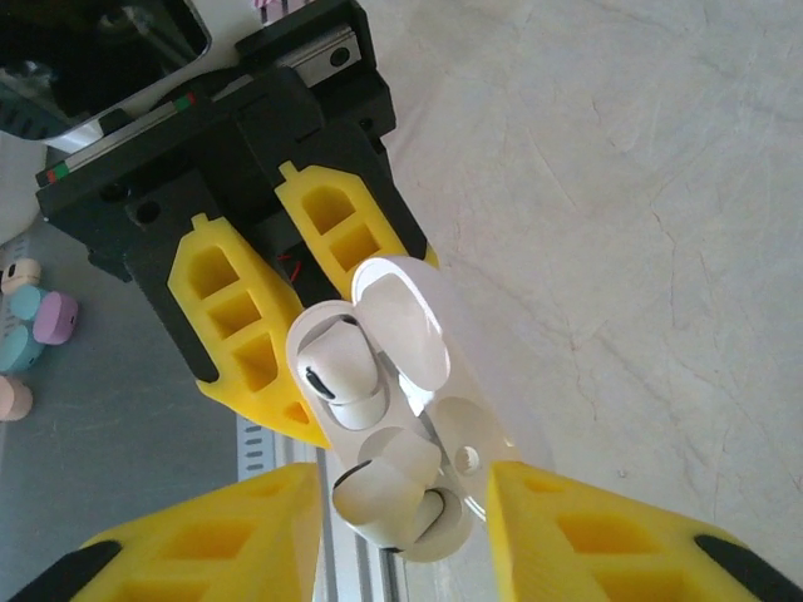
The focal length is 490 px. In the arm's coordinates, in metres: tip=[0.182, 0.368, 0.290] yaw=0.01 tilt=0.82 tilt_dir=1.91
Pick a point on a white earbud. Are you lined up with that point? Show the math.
White earbud: at (383, 496)
Spot straight below the gripper: (408, 487)
Gap right in the picture ≈ -0.005 m
Gap up in the picture ≈ -0.002 m
Picture right, in the arm's axes = (cos(yaw), sin(yaw)) = (cos(0.01), sin(0.01)) = (1.000, 0.010)
Picture up, in the arm's axes = (-sin(yaw), cos(yaw)) = (-0.010, 1.000)
Move = gap right × picture right + gap up × picture up = -0.005 × (1.000, 0.010) + (-0.002) × (-0.010, 1.000) = (-0.005, -0.002) m
New position = tip + move = (0.182, 0.368) + (-0.005, -0.002) = (0.177, 0.366) m
Distance to move = √((-0.005)² + (-0.002)²) = 0.005 m
Lined up (within 0.02 m)? 0.005 < 0.02, so yes
